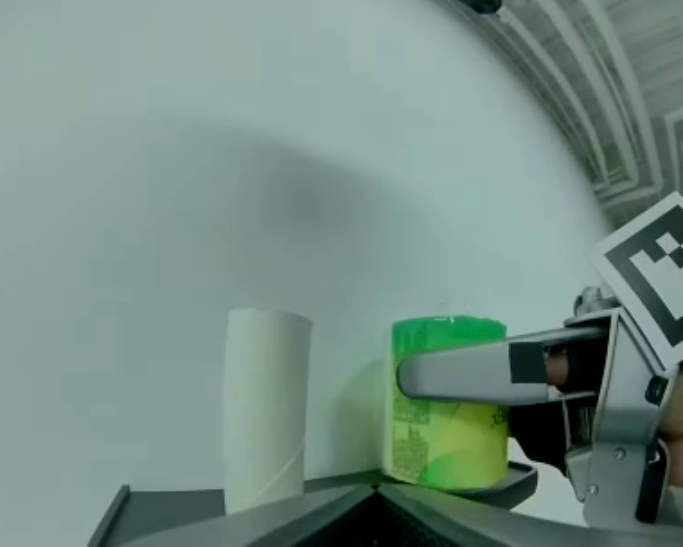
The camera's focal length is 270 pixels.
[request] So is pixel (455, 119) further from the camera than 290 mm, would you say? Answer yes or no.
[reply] yes
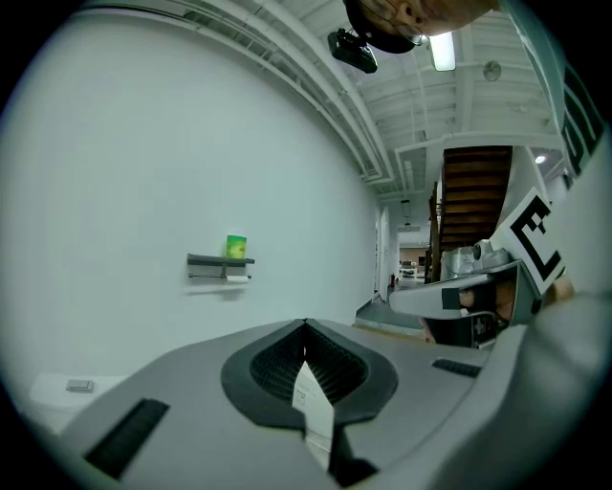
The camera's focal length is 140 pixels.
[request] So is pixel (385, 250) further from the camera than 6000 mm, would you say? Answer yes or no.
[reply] no
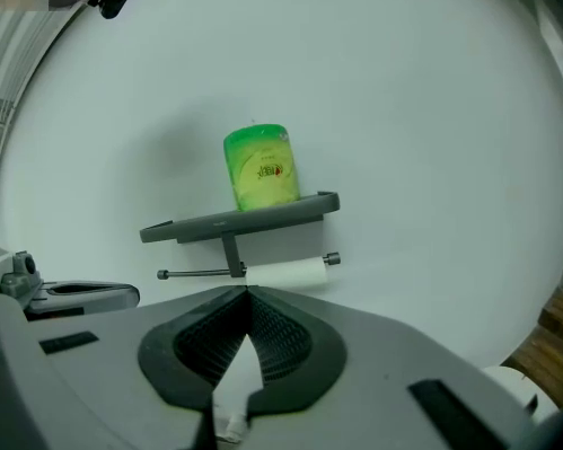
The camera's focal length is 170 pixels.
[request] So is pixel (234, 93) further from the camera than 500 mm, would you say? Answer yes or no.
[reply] no
